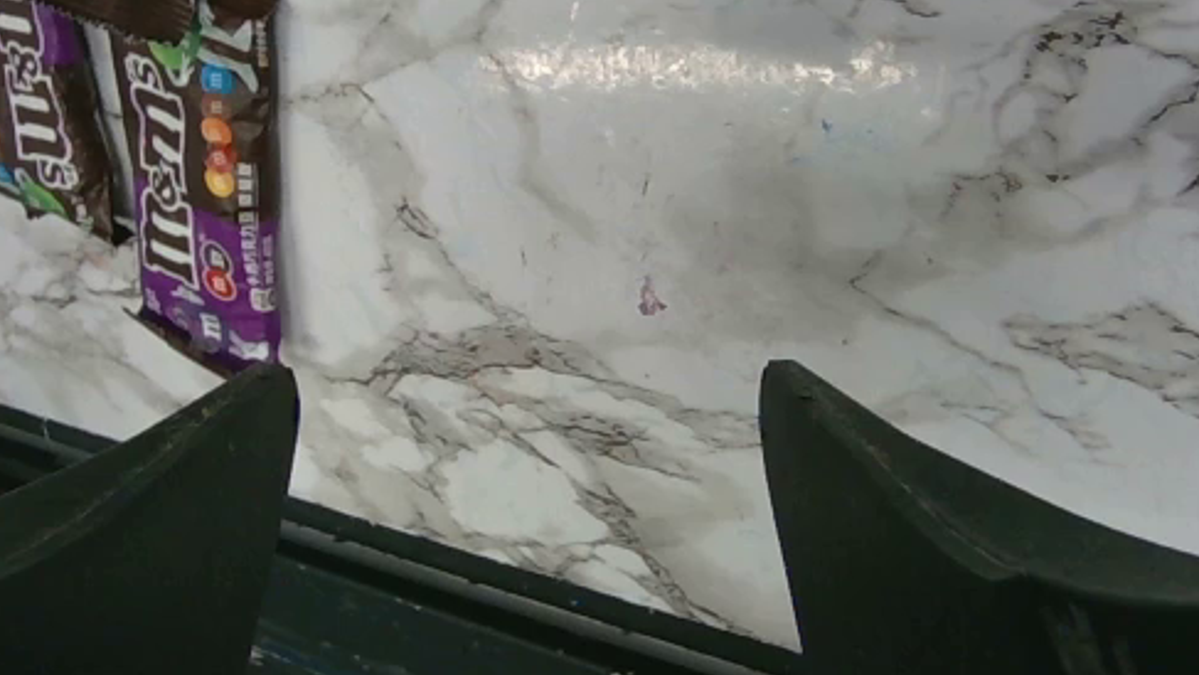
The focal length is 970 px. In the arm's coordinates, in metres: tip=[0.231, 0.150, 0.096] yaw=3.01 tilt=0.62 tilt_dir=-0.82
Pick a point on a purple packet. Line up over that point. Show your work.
Purple packet: pixel (23, 67)
Where the gripper would land: (716, 187)
Offset right in the picture ≈ -0.213 m
Offset up in the picture ≈ 0.004 m
Picture right, in the arm's axes = (cos(yaw), sin(yaw)) = (cos(3.01), sin(3.01)) = (-0.991, 0.131)
Picture up, in the arm's axes = (-sin(yaw), cos(yaw)) = (-0.131, -0.991)
Move = offset right * picture right + offset up * picture up = -0.213 * (-0.991, 0.131) + 0.004 * (-0.131, -0.991) = (0.211, -0.032) m
Target = tip + move = (0.231, 0.150) + (0.211, -0.032) = (0.442, 0.118) m
Distance to move = sqrt(0.211^2 + (-0.032)^2) = 0.213 m
Lined up before the move (within 0.02 m)? 0.213 >= 0.02, so no
